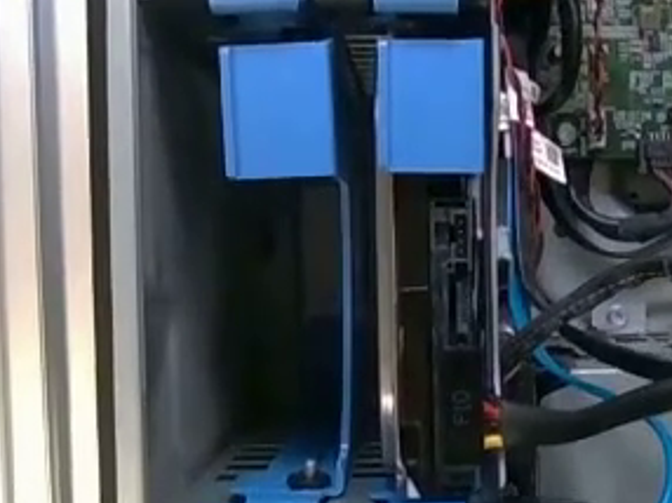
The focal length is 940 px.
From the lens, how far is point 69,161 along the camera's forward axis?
0.348 m

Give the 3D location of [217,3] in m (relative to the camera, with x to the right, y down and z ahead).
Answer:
(-0.022, -0.047, 0.182)

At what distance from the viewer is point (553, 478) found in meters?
0.230

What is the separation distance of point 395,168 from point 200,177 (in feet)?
0.204

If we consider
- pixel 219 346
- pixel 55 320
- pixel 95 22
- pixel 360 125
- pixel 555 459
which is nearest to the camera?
pixel 95 22

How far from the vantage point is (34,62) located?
349 mm

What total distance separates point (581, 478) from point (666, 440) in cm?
4.6

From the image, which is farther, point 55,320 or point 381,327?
point 55,320

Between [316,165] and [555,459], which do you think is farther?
[555,459]

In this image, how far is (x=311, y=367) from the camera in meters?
0.329

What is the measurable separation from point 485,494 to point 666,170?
167 mm

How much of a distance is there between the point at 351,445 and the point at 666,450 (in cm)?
7.3

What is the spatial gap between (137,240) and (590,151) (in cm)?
18.4

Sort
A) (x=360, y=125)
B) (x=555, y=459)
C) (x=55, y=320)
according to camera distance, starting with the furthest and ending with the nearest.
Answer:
(x=55, y=320), (x=555, y=459), (x=360, y=125)

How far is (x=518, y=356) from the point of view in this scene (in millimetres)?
206

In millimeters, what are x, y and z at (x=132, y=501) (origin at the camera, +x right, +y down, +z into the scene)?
(-37, 47, 180)

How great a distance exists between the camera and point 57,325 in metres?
0.347

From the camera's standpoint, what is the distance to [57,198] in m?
0.348

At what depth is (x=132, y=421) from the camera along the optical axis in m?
0.180

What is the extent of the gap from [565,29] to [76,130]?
0.604 ft

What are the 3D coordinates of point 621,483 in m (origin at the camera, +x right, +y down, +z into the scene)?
(0.073, 0.060, 0.231)

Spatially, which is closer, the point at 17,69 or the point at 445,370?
the point at 445,370

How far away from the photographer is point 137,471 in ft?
0.591
